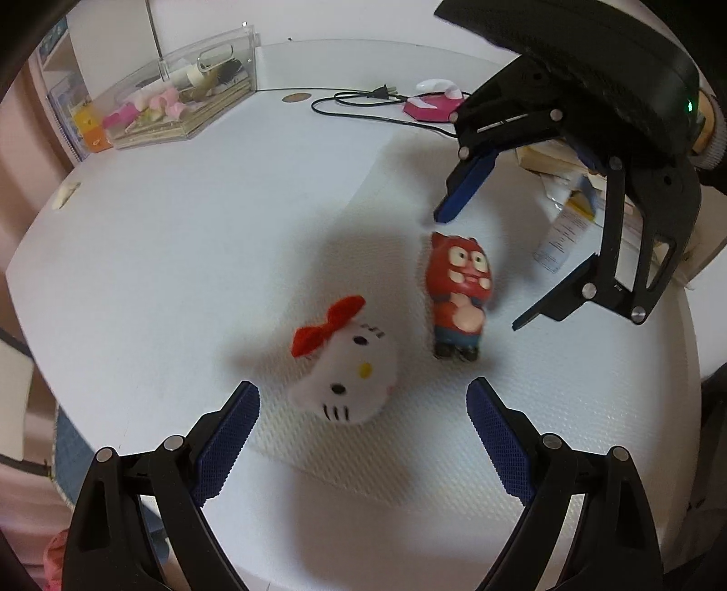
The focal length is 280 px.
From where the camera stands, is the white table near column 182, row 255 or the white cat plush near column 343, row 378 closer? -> The white cat plush is closer.
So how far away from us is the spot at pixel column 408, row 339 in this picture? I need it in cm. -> Roughly 17.0 cm.
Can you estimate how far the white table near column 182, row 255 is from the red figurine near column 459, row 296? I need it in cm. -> 22.1 cm or so.
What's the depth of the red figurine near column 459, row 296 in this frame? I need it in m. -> Roughly 0.145 m from the viewpoint.
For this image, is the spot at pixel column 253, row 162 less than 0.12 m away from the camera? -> No
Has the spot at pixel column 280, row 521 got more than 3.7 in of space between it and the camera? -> Yes
